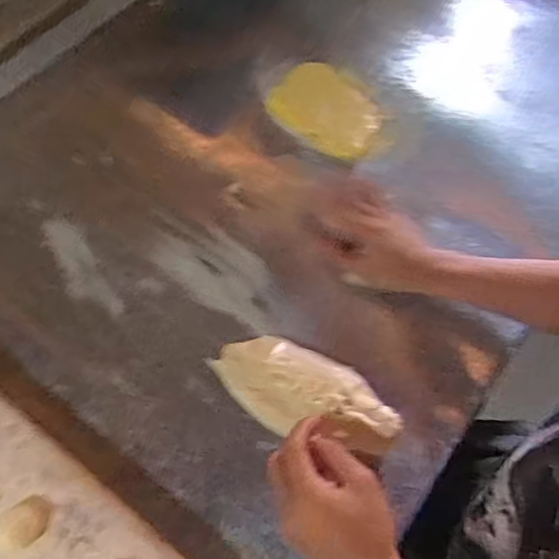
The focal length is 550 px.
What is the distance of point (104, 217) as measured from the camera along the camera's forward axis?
0.60m

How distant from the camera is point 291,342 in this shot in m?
0.56

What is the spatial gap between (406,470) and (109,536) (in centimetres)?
27.2

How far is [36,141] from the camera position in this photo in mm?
624

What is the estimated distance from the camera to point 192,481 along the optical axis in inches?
20.17

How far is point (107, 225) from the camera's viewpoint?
0.60 m

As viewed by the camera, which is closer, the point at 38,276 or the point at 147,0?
the point at 38,276

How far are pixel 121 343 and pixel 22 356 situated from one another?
9.2cm

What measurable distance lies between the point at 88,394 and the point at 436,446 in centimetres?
33.9

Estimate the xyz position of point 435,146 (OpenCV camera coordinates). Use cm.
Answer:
(19.8, -16.9, 69.9)

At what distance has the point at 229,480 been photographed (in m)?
0.52

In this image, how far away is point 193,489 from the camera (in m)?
0.51

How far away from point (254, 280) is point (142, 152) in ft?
0.68

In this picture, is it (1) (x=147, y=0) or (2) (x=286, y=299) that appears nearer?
(2) (x=286, y=299)

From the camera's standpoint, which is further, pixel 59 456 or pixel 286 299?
pixel 286 299

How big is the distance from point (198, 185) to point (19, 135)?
0.21 meters

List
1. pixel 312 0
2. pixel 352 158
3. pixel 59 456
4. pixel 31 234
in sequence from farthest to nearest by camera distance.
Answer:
1. pixel 312 0
2. pixel 352 158
3. pixel 31 234
4. pixel 59 456

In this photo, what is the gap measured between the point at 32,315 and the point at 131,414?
0.14m

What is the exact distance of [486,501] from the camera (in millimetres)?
431

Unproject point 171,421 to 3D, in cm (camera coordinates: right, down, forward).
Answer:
(-10.4, 13.6, 53.1)

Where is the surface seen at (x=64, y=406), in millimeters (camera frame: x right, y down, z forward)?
(-202, 119, 518)

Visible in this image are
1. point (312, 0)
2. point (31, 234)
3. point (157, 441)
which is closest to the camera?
point (157, 441)

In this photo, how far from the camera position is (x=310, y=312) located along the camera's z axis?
0.59 metres
